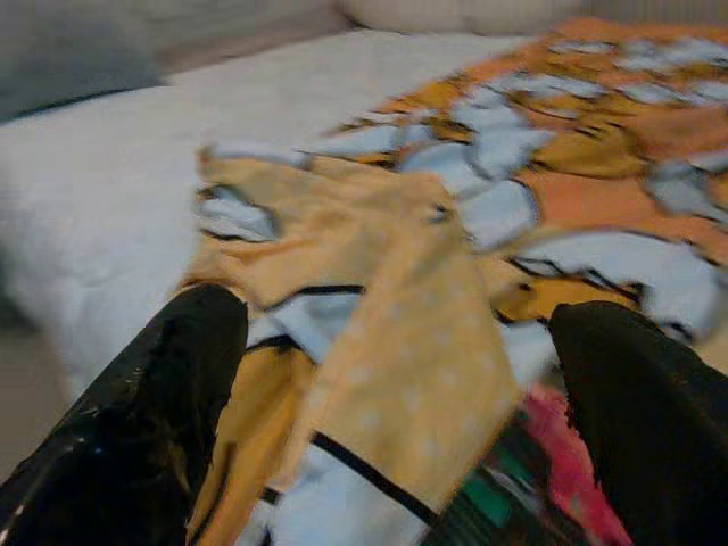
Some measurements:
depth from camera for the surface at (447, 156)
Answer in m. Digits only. 0.497
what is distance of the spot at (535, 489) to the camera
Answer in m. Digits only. 0.213
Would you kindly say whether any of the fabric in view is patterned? Yes, some of the fabric has a colourful printed pattern.
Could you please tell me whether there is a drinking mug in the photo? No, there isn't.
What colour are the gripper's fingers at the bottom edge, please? Black.
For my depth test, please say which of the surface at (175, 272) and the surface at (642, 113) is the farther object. surface at (642, 113)
